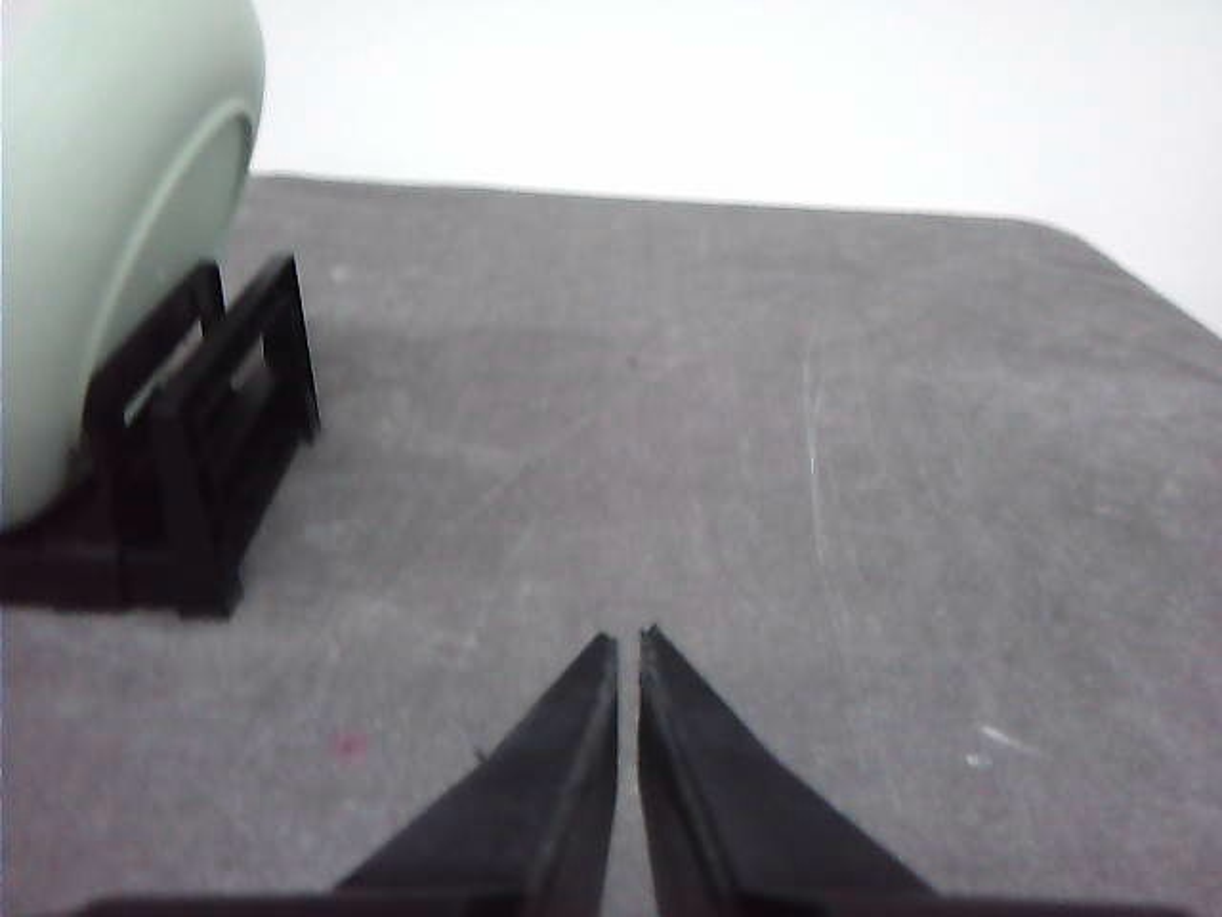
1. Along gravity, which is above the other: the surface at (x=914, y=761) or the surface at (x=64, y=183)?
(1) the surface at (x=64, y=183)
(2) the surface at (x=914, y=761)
(1)
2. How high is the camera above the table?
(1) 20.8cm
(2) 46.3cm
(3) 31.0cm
(1)
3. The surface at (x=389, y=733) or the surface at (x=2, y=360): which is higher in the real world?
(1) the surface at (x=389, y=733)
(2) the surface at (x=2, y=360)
(2)
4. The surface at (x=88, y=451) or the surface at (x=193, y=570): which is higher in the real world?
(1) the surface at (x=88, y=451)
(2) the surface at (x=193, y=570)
(1)
